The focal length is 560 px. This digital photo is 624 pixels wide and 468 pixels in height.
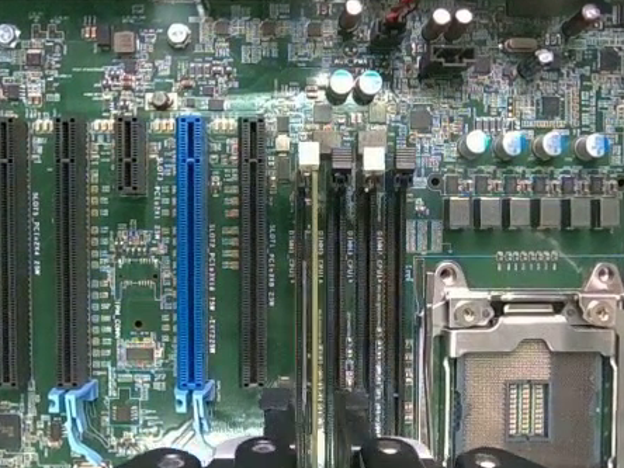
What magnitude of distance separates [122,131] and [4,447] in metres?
0.118

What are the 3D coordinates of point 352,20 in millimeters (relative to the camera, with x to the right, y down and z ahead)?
(13, -71, 186)

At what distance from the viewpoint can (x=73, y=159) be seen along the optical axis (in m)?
0.181

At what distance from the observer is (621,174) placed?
200 mm

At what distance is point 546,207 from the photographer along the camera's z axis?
7.53 inches

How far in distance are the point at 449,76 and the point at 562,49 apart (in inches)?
1.65

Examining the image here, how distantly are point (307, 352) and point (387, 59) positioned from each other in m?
0.106

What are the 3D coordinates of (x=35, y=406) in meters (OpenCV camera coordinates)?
(-0.097, 0.061, 0.188)

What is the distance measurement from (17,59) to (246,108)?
0.266ft

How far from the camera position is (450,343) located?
0.626ft

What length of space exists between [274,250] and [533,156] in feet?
0.318

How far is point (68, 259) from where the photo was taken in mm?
182

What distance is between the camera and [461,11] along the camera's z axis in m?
0.184

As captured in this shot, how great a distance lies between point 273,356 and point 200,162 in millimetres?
71

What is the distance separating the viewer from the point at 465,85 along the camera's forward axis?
0.196m

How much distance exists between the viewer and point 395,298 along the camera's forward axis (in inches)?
7.62

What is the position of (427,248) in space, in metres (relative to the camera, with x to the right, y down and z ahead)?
(0.040, 0.005, 0.195)

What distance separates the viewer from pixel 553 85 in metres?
0.198
